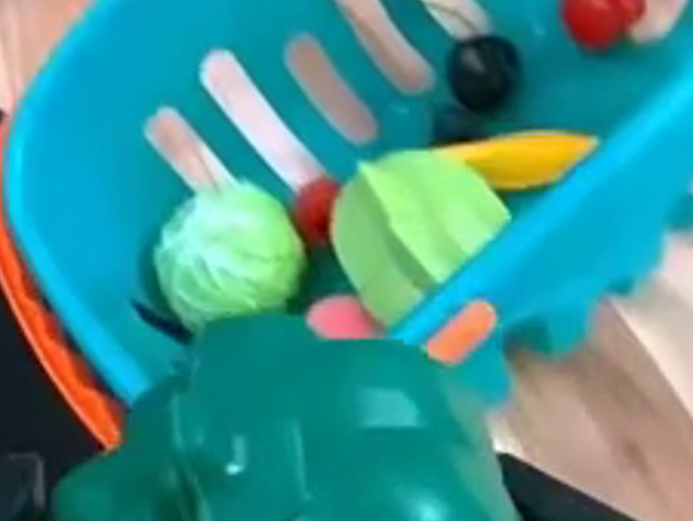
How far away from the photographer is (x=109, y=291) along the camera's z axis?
31.0 centimetres

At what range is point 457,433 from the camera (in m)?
0.092

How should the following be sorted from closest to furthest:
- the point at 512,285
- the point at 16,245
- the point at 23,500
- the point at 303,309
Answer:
the point at 23,500 < the point at 512,285 < the point at 16,245 < the point at 303,309

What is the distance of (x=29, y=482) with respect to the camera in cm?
9.5

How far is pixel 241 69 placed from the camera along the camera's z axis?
0.344 meters

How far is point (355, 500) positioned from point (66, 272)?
0.701 ft

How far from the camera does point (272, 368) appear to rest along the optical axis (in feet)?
0.309

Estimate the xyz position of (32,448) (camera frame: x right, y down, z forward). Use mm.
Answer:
(-113, 67, 344)

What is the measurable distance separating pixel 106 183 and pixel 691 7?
19.3cm

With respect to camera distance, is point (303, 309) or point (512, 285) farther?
point (303, 309)

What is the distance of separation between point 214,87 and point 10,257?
9.6cm

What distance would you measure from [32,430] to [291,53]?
162 mm

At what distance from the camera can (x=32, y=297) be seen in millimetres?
277

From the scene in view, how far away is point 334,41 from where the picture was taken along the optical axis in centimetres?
36.1

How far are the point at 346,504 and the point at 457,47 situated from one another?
28.3 centimetres

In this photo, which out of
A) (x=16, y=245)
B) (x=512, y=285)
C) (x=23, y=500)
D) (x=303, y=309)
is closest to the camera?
(x=23, y=500)

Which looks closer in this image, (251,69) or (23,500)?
(23,500)

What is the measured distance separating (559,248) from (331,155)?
160 millimetres

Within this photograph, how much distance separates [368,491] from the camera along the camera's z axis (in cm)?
8.3

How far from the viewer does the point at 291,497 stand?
0.083 metres

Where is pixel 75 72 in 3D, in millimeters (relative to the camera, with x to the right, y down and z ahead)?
(-84, -58, 304)

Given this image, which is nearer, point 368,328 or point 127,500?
point 127,500

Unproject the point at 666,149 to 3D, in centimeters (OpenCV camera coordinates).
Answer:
(6.6, -2.3, 22.6)
